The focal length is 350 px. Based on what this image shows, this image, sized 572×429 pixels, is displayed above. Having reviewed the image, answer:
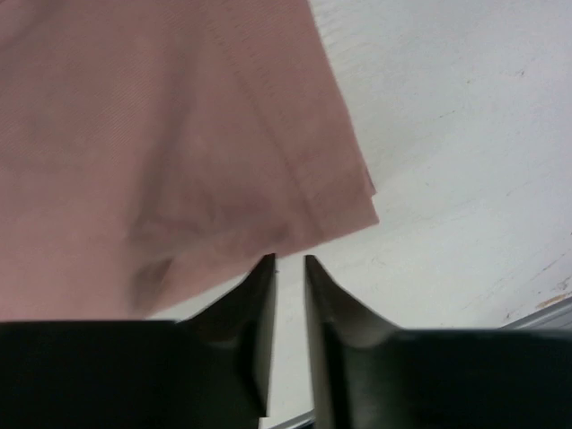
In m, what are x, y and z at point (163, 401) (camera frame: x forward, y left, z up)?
(0.031, 0.011, -0.017)

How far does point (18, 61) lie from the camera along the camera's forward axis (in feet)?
0.313

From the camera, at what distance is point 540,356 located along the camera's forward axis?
0.031 metres

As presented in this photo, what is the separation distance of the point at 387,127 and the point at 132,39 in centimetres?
9.5

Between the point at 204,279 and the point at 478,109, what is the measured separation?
14.3 centimetres

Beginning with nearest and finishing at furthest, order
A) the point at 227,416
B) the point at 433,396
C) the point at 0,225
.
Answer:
the point at 433,396 < the point at 227,416 < the point at 0,225

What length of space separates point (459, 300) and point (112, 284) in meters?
0.224

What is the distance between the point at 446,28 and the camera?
122 mm

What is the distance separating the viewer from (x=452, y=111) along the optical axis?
0.145 meters

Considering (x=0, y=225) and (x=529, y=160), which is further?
(x=529, y=160)

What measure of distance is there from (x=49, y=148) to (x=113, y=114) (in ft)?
0.076

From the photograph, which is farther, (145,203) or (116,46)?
(145,203)

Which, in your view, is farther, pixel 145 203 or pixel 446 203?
pixel 446 203

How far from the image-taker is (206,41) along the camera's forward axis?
0.344 feet

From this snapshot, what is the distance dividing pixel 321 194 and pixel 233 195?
1.52 inches

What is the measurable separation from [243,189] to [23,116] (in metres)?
0.073

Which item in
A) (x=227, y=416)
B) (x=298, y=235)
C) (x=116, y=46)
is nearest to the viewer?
(x=227, y=416)

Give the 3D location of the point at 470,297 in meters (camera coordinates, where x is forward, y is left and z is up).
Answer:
(0.253, -0.135, -0.061)

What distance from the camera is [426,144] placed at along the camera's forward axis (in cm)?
15.2

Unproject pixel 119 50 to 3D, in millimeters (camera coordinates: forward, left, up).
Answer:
(100, 47, 46)

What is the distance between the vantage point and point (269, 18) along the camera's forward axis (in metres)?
0.106

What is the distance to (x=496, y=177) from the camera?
0.177 m

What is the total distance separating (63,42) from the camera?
9.6 cm
